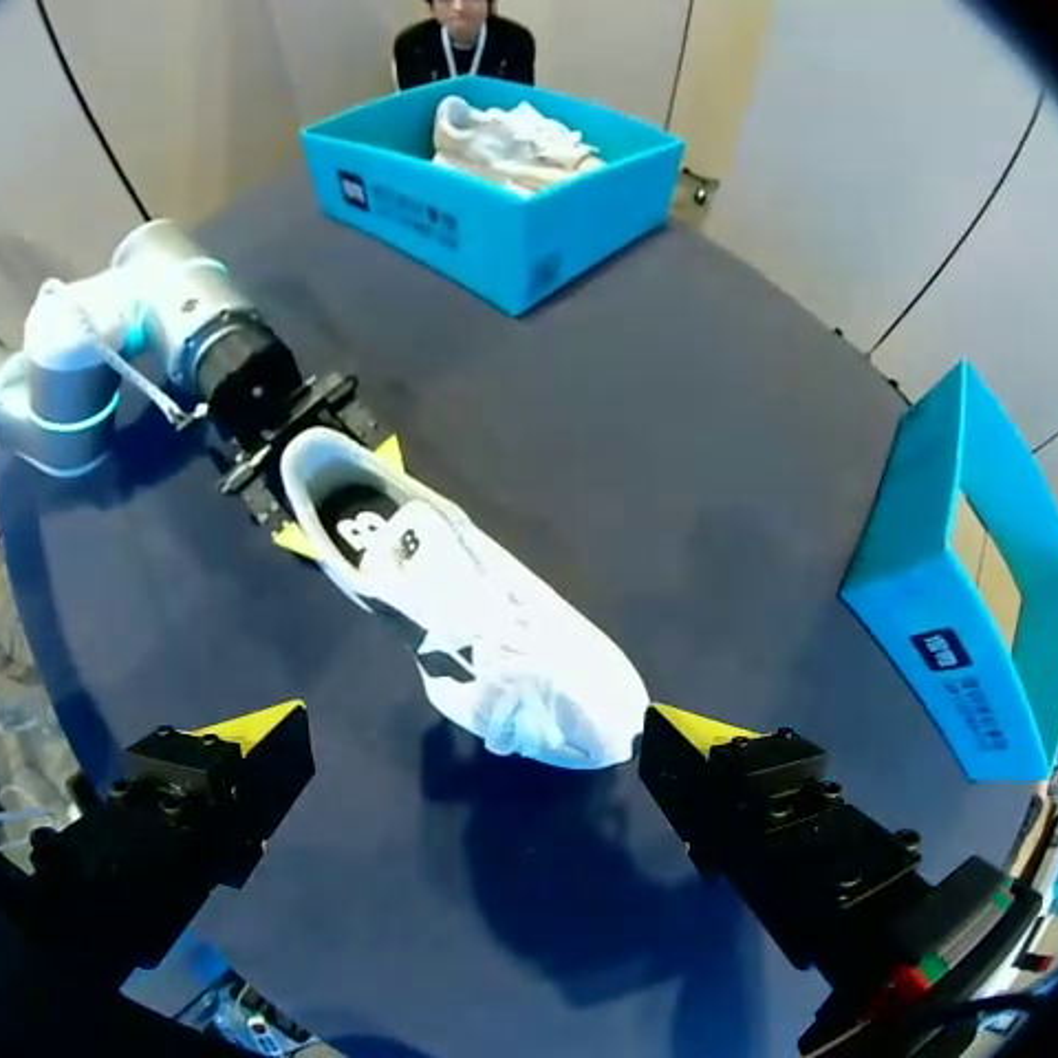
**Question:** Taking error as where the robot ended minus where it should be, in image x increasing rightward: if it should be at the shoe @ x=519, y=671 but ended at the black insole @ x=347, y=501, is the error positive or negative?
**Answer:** Negative

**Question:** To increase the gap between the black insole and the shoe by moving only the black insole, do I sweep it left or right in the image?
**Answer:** Left

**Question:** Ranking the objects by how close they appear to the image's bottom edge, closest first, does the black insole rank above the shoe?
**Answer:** No

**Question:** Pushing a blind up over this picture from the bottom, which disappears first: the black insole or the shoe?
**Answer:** The shoe

